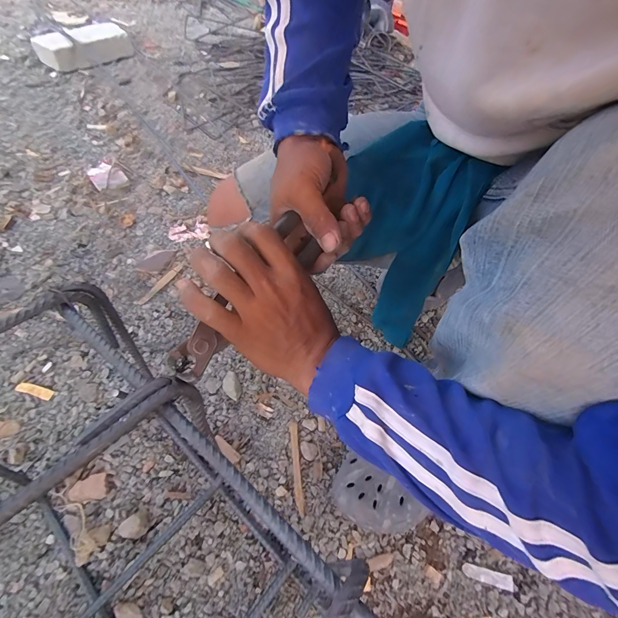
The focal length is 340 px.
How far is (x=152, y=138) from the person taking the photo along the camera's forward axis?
1005 millimetres

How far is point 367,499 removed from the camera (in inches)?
15.91

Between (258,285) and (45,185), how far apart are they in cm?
91.3

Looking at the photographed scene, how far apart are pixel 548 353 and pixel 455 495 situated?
0.095 m

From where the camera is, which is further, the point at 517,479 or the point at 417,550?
the point at 417,550

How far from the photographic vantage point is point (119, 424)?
0.223m

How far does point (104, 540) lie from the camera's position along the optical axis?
1.319ft

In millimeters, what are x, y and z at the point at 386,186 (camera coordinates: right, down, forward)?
(93, -147, 410)

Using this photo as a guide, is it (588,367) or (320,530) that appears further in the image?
(320,530)

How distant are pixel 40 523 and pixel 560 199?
594 millimetres

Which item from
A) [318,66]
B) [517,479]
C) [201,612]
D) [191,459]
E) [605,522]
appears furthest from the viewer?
[191,459]

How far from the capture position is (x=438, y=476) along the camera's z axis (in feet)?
0.649

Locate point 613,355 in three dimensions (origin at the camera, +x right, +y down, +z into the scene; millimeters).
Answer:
(118, 18, 132)

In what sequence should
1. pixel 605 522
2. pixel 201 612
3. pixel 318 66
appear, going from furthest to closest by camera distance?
pixel 201 612 > pixel 318 66 > pixel 605 522

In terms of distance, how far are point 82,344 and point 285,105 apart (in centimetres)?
51.2

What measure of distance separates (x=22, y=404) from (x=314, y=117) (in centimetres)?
56.4

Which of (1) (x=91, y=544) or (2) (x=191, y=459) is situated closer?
(1) (x=91, y=544)

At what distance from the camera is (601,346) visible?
133mm

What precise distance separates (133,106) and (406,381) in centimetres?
131.0

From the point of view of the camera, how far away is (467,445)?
193 millimetres

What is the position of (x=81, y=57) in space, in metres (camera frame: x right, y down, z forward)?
(-0.847, -0.938, 1.270)

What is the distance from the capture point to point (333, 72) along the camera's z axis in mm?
307

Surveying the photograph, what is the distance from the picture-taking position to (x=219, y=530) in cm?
42.3
